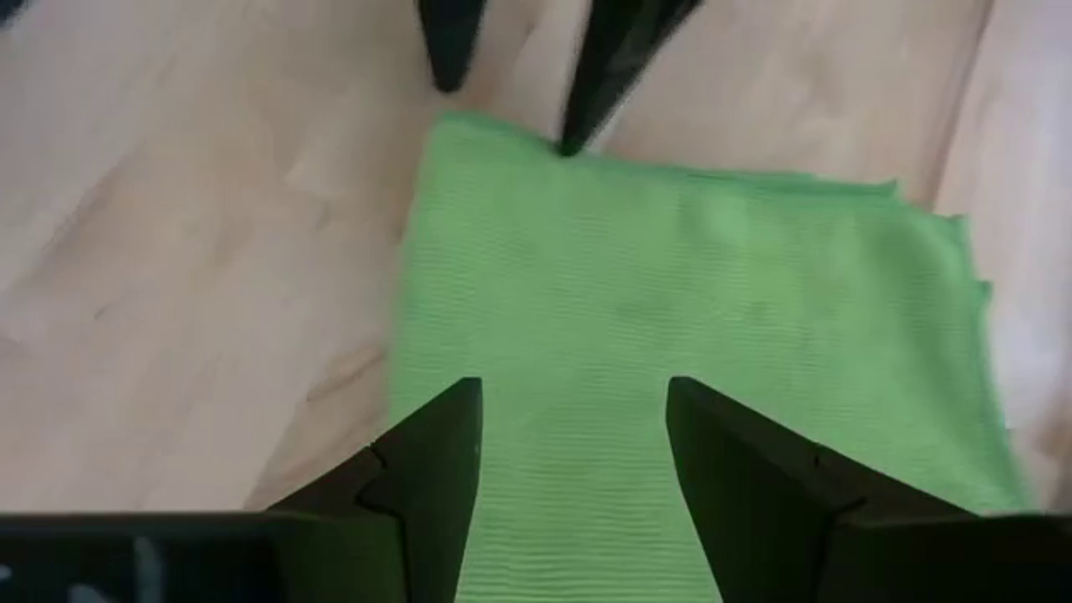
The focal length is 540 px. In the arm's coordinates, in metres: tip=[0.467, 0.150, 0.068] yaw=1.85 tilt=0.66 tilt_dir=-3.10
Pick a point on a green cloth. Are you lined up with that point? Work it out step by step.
Green cloth: pixel (608, 275)
Where the gripper would land if it went straight down: (524, 421)
Offset right in the picture ≈ 0.031 m
Offset up in the picture ≈ 0.053 m
Picture right, in the arm's axes = (cos(yaw), sin(yaw)) = (cos(1.85), sin(1.85)) = (-0.276, 0.961)
Picture up, in the arm's axes = (-sin(yaw), cos(yaw)) = (-0.961, -0.276)
Move = offset right × picture right + offset up × picture up = 0.031 × (-0.276, 0.961) + 0.053 × (-0.961, -0.276) = (-0.059, 0.015) m
Target = tip + move = (0.467, 0.150) + (-0.059, 0.015) = (0.408, 0.165) m
Length of the move = √((-0.059)² + 0.015²) = 0.061 m
Lined up (within 0.02 m)? 0.061 ≥ 0.02, so no
